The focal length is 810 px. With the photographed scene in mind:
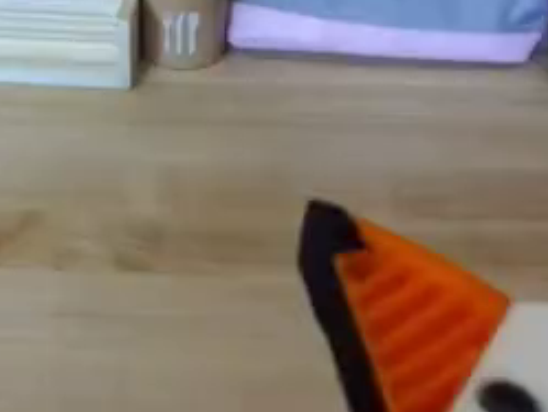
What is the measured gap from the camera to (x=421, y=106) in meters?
0.559

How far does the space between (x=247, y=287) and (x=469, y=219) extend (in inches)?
5.46

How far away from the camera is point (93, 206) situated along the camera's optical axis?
17.54 inches

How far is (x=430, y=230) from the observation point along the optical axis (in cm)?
46.3

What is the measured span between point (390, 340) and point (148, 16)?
0.446 metres

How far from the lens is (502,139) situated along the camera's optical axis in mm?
538

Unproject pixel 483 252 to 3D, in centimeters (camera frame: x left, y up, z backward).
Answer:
(-10.7, -2.4, -45.5)

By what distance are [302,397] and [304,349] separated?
0.028 m

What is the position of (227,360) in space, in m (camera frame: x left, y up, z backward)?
(0.022, -0.070, -0.374)

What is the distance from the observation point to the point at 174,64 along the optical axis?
566mm

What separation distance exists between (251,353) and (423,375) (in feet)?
0.820

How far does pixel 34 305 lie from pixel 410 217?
212 millimetres

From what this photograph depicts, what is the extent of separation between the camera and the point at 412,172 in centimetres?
50.2

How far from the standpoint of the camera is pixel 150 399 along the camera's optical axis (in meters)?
0.352

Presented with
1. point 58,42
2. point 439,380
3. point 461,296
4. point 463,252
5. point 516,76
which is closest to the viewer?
point 439,380

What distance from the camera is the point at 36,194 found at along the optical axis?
0.447 m

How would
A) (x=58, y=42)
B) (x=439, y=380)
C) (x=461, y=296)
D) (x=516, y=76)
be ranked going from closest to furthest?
(x=439, y=380) < (x=461, y=296) < (x=58, y=42) < (x=516, y=76)

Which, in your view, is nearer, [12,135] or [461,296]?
[461,296]

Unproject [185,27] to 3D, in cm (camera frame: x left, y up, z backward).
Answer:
(6.0, 12.3, -55.2)

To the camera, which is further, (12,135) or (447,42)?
(447,42)

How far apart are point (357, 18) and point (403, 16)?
31 millimetres

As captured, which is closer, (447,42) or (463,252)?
(463,252)

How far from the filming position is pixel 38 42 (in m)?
0.539
